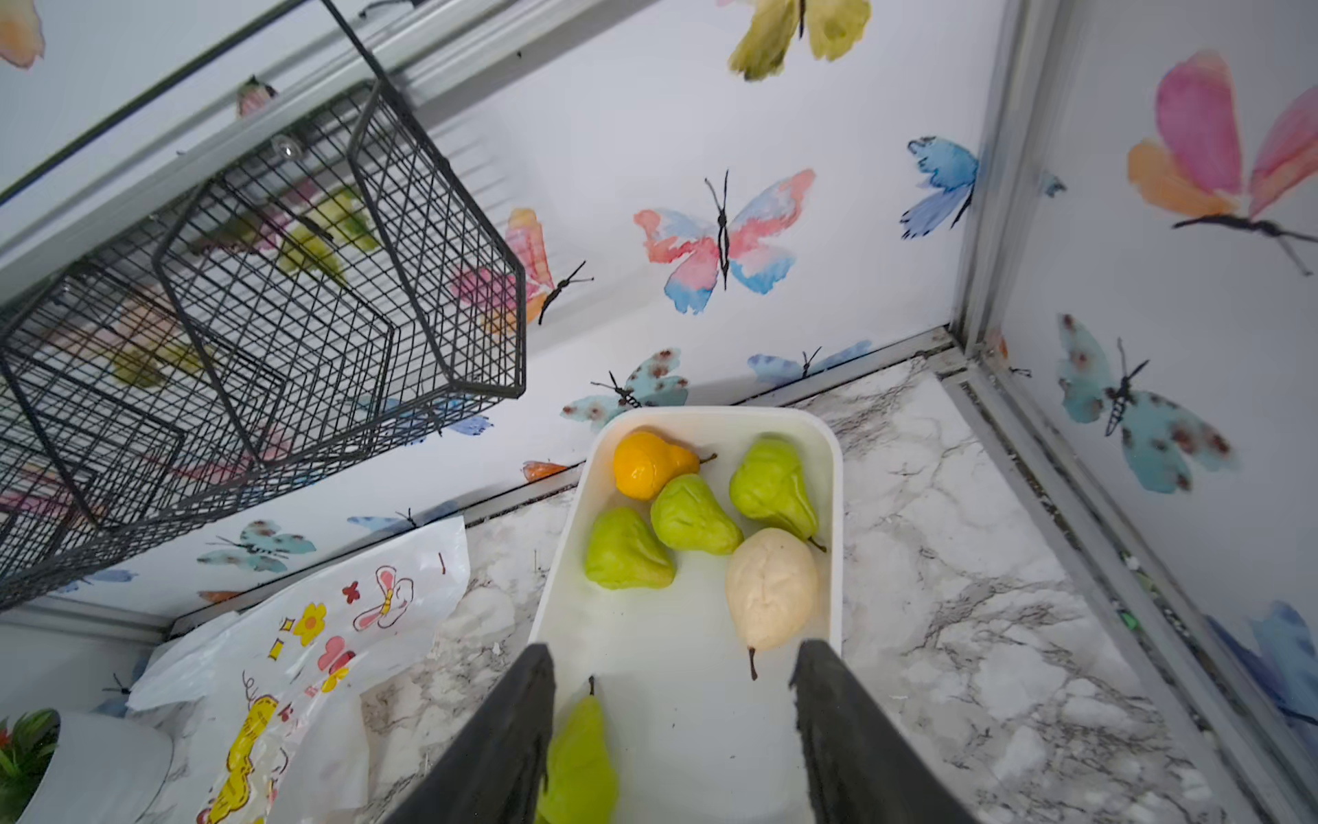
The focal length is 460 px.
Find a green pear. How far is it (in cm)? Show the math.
Pixel: (629, 559)
Opposite edges: (587, 547), (663, 547)
Size in the image = 663 − 587 = 76 px
True size ≈ 7.0 cm
Distance from the camera = focal length × true size ÷ size in the image = 460 × 7.0 ÷ 76 = 42.4 cm
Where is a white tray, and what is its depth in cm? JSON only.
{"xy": [702, 728], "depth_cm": 37.8}
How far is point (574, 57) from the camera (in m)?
0.271
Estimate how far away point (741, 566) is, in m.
0.370
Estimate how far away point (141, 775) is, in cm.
52.5
